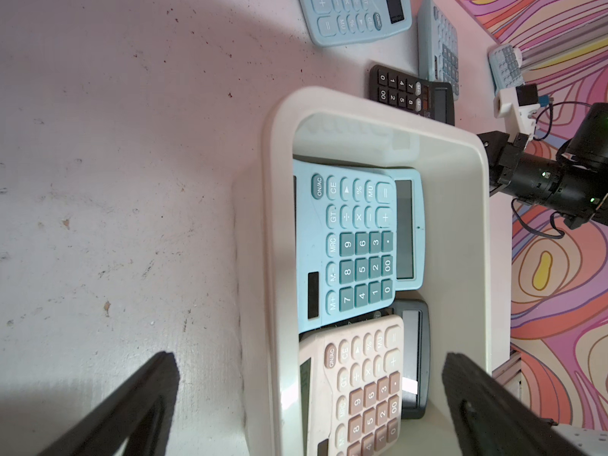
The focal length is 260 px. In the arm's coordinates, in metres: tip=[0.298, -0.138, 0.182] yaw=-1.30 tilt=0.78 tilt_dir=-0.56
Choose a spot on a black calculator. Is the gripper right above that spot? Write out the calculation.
Black calculator: pixel (399, 89)
Going straight down, the gripper lands at: (290, 344)
Error right in the image: about 0.234 m
Error up in the image: about 0.232 m
Image right, in the arm's axes = (cos(yaw), sin(yaw)) = (cos(-1.30), sin(-1.30)) = (0.267, -0.964)
Image up, in the arm's axes = (-sin(yaw), cos(yaw)) = (0.964, 0.267)
Move = error right * image right + error up * image up = 0.234 * (0.267, -0.964) + 0.232 * (0.964, 0.267) = (0.286, -0.164) m
Target = tip + move = (0.298, -0.138) + (0.286, -0.164) = (0.584, -0.302) m
Distance to move = sqrt(0.286^2 + (-0.164)^2) = 0.330 m
Lined up (within 0.02 m)? 0.330 >= 0.02, so no
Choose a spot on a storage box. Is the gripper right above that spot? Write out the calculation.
Storage box: pixel (331, 127)
Going straight down, the gripper lands at: (290, 344)
Error right in the image: about 0.036 m
Error up in the image: about 0.106 m
Image right, in the arm's axes = (cos(yaw), sin(yaw)) = (cos(-1.30), sin(-1.30)) = (0.267, -0.964)
Image up, in the arm's axes = (-sin(yaw), cos(yaw)) = (0.964, 0.267)
Move = error right * image right + error up * image up = 0.036 * (0.267, -0.964) + 0.106 * (0.964, 0.267) = (0.112, -0.006) m
Target = tip + move = (0.298, -0.138) + (0.112, -0.006) = (0.410, -0.144) m
Distance to move = sqrt(0.112^2 + (-0.006)^2) = 0.112 m
Lined up (within 0.02 m)? 0.112 >= 0.02, so no
